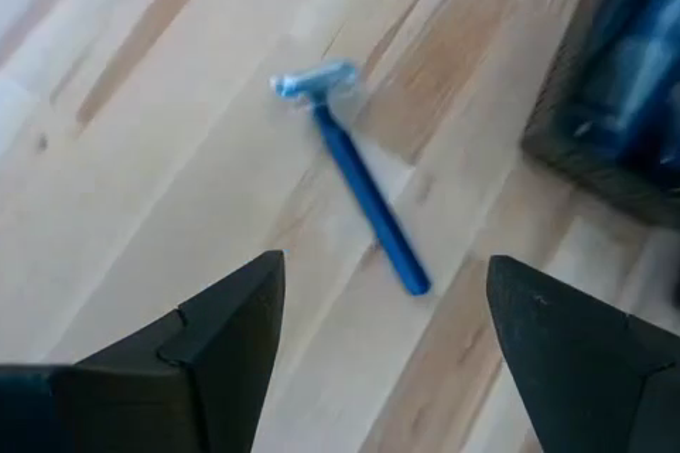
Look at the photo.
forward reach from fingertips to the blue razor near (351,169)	113mm
